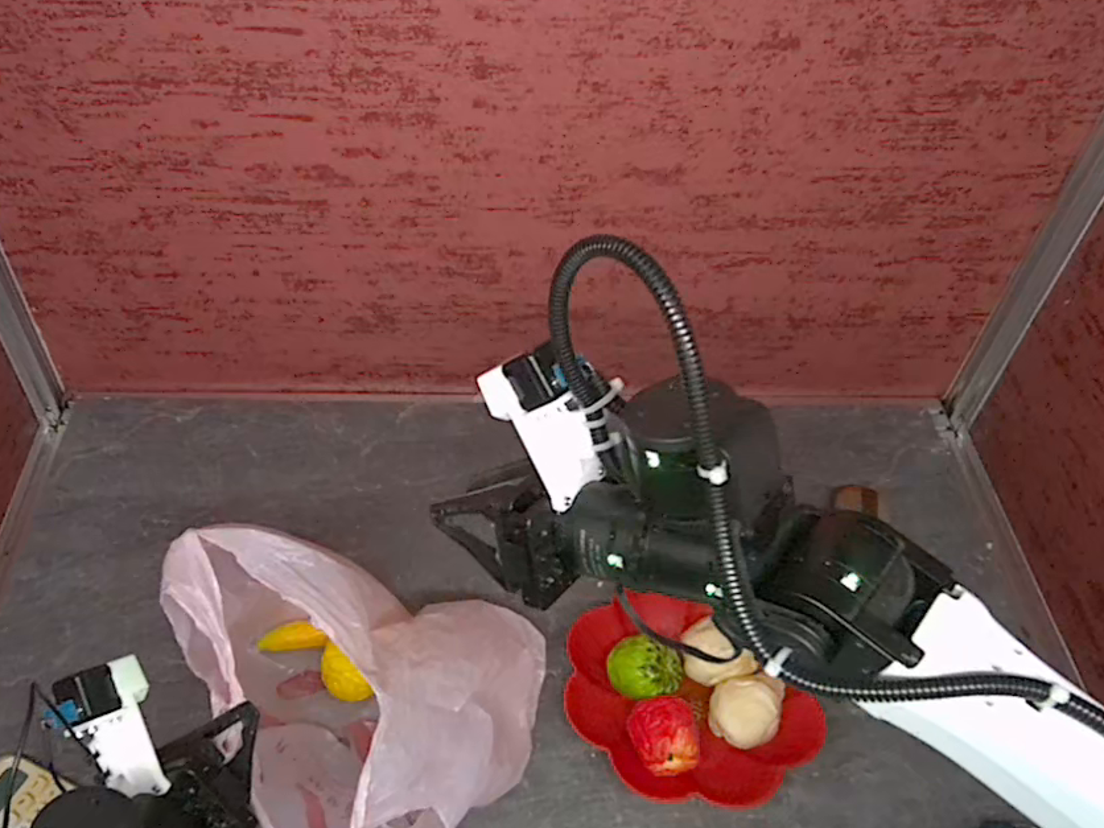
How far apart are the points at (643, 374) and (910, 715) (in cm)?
83.2
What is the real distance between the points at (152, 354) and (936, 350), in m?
1.000
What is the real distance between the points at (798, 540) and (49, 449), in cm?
102.4
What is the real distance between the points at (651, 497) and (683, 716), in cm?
46.6
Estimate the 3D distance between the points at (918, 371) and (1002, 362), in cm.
9.6
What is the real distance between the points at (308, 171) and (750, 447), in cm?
71.4
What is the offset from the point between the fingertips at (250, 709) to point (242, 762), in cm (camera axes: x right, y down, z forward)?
0.3, 2.9, -3.7
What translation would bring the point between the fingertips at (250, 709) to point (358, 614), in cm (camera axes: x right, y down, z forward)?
7.4, -6.4, 5.0
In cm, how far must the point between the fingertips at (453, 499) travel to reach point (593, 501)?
11.9
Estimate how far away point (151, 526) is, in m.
1.111
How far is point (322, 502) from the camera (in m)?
1.151
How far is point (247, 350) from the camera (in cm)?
121.9
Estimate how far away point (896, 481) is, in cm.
117.1
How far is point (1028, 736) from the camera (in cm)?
43.2
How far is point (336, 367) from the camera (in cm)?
123.8
